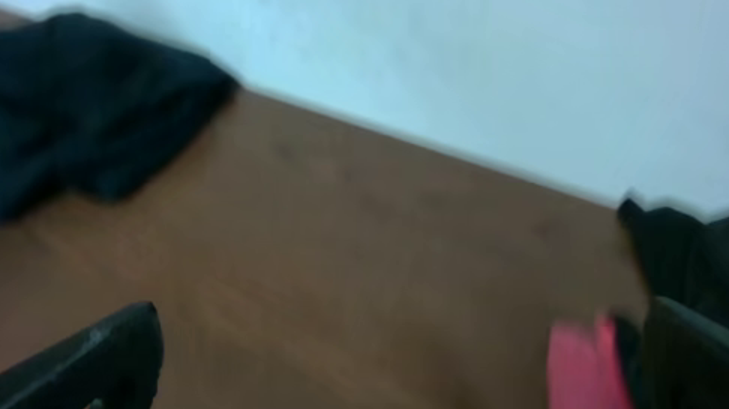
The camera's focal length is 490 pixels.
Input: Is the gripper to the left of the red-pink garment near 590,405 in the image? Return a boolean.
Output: true
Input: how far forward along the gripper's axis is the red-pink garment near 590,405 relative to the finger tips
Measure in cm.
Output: 20.4 cm
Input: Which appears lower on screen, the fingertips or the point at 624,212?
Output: the fingertips
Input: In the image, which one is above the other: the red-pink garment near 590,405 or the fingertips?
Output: the fingertips
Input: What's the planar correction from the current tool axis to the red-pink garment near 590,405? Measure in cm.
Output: right 15.5 cm and down 27.1 cm
